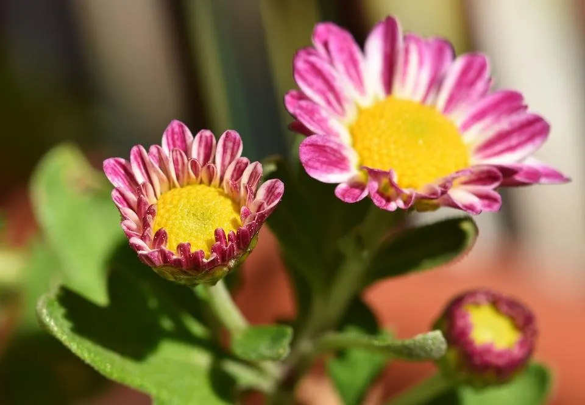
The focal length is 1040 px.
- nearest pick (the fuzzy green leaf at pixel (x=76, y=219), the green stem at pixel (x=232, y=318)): green stem
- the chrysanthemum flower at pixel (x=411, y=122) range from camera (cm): 13.0
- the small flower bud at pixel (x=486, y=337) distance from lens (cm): 14.2
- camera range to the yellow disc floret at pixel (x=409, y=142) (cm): 12.7
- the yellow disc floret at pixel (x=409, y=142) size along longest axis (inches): 0.6
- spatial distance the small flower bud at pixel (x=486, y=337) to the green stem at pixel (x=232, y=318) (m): 0.035
